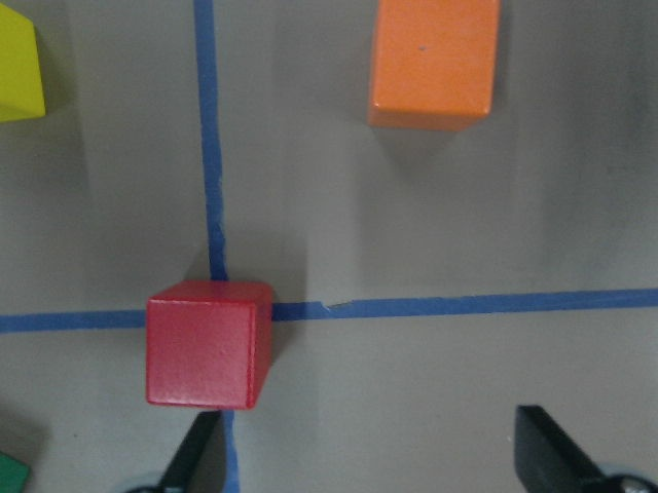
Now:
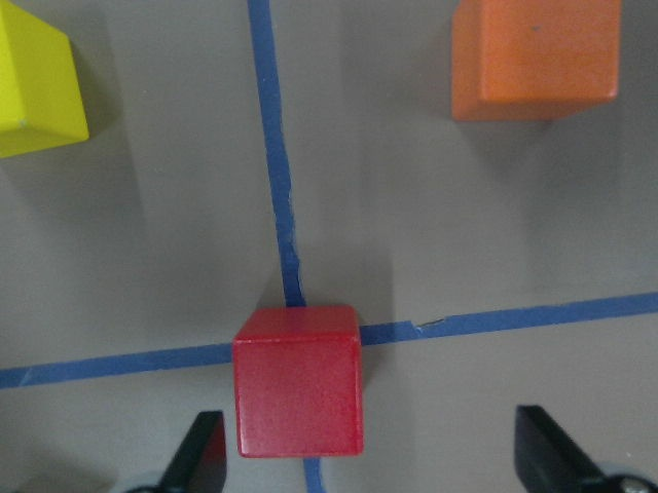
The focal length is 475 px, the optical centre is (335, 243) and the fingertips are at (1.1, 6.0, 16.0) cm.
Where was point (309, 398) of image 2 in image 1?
[211, 356]
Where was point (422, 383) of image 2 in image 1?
[327, 358]
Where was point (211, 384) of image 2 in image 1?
[138, 345]
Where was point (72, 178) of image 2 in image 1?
[29, 149]
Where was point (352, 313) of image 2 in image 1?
[267, 290]
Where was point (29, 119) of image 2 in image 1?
out of view
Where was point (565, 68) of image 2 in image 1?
[445, 85]
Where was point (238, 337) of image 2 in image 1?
[153, 297]
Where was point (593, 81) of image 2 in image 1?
[469, 98]
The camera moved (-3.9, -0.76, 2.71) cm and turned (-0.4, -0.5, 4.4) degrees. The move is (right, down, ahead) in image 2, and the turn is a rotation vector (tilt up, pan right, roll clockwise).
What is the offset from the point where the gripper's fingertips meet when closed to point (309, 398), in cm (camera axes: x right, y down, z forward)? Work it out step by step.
Same point in image 1: (211, 356)
Lens distortion: small
Corrected for the turn = (211, 356) rotated by (0.4, 0.5, -4.4) degrees = (224, 361)
Shift in x = 224 - 309 = -85 px
Pixels from centre = 224 - 335 = -111 px
Depth = (focal length × move right - pixels from centre × move ahead) / shift = (475 × (-3.9) - (-111) × 2.71) / (-85) = (-1852.5 - (-300.81)) / (-85) = -1551.69 / (-85) = 18.3 cm
Right of the camera = (x - centre x) × depth / focal length = (309 - 335) × 18.3 / 475 = -1.0 cm
Down from the camera = (y - centre y) × depth / focal length = (398 - 243) × 18.3 / 475 = 6.0 cm
Offset = (right, down, depth) - fingertips = (-1.0, 6.0, 18.3) - (1.1, 6.0, 16.0) = (-2.1, 0.0, 2.3) cm
Would closing now pinch that exact spot? no
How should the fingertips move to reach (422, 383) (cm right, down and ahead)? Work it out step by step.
Same point in image 1: (327, 358)
Lens distortion: small
Corrected for the turn = (327, 358) rotated by (0.4, 0.5, -4.4) degrees = (340, 355)
Shift in x = 340 - 422 = -82 px
Pixels from centre = 340 - 335 = 5 px
Depth = (focal length × move right - pixels from centre × move ahead) / shift = (475 × (-3.9) - 5 × 2.71) / (-82) = (-1852.5 - 13.55) / (-82) = -1866.05 / (-82) = 22.8 cm
Right of the camera = (x - centre x) × depth / focal length = (422 - 335) × 22.8 / 475 = 4.2 cm
Down from the camera = (y - centre y) × depth / focal length = (383 - 243) × 22.8 / 475 = 6.7 cm
Offset = (right, down, depth) - fingertips = (4.2, 6.7, 22.8) - (1.1, 6.0, 16.0) = (3.1, 0.7, 6.8) cm
Would closing now pinch that exact spot? no
